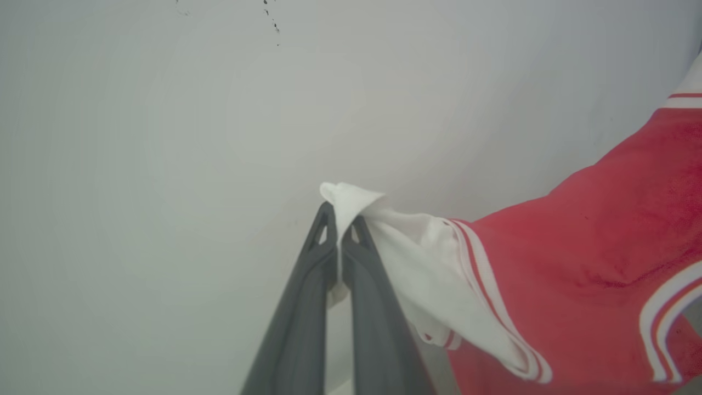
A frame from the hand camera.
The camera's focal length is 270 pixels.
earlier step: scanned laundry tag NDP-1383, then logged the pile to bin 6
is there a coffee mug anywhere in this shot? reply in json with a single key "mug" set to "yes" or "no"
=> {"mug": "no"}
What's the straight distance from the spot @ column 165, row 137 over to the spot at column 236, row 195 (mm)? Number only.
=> 109
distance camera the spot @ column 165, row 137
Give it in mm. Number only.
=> 323
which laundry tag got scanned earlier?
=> NDP-1383
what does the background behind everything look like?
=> it's a plain, pale grey surface with a few small dark marks near the top.
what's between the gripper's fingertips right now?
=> a white bit of the cloth is between the fingertips.
